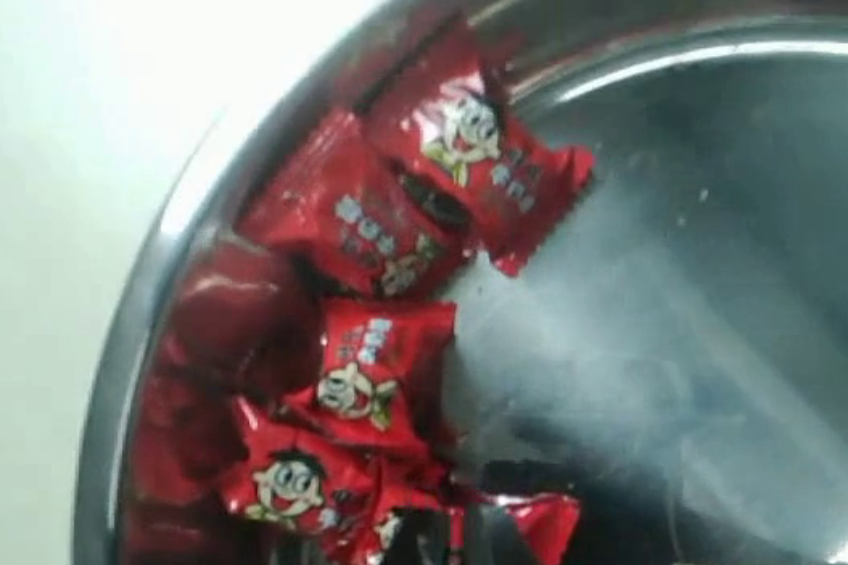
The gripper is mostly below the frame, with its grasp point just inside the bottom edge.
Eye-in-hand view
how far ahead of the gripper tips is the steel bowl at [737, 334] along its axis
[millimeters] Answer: The steel bowl at [737, 334]: 39 millimeters.
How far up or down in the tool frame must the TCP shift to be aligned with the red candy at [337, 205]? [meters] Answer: The gripper should go 0.047 meters up.
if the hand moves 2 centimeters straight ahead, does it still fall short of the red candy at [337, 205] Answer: yes
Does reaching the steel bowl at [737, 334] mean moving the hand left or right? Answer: Right, no doubt.
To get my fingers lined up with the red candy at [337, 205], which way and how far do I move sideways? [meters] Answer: That's 0.021 meters left.
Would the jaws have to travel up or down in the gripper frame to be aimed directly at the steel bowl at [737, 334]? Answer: Move the gripper up.
